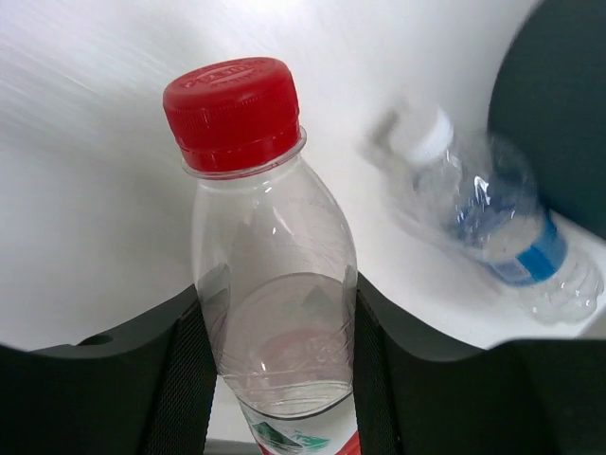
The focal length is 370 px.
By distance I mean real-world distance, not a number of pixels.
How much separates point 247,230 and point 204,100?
0.111 ft

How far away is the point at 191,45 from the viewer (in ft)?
0.548

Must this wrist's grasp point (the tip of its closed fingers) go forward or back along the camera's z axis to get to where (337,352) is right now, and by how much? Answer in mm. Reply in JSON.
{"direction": "back", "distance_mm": 33}

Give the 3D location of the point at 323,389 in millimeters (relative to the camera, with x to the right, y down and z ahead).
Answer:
(6, 49, 117)

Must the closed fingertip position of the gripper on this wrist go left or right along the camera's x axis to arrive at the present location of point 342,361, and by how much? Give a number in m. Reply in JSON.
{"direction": "right", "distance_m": 0.019}

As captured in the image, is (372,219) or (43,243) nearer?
(43,243)

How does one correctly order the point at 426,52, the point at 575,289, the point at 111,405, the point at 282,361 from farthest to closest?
the point at 575,289 > the point at 426,52 > the point at 282,361 > the point at 111,405

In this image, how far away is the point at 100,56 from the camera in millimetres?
157

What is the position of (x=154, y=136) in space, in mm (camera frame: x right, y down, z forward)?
(-72, -47, 179)

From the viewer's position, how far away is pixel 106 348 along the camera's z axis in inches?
2.74

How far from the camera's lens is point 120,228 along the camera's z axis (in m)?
0.194

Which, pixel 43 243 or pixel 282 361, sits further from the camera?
pixel 43 243

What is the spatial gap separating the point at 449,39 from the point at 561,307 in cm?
20.8

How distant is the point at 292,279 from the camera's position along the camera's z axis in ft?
0.339

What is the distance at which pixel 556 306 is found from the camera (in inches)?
10.71

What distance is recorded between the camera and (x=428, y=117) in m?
0.179

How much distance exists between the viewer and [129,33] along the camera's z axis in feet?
0.516

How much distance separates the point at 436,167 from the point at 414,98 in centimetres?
4.4

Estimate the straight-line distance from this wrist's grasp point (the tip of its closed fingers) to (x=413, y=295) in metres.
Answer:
0.181

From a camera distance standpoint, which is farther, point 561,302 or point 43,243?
point 561,302

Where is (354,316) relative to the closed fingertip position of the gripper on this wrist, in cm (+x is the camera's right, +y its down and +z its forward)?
(2.2, 0.9, -3.4)

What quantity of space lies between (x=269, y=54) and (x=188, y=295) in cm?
12.7

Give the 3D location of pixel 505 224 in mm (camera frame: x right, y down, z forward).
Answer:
(121, -5, 221)

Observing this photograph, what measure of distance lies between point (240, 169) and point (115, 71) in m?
0.115

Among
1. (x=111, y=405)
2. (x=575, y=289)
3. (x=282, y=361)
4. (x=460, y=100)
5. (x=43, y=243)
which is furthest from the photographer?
(x=575, y=289)

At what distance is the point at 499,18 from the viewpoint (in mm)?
213

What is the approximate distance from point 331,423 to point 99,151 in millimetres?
156
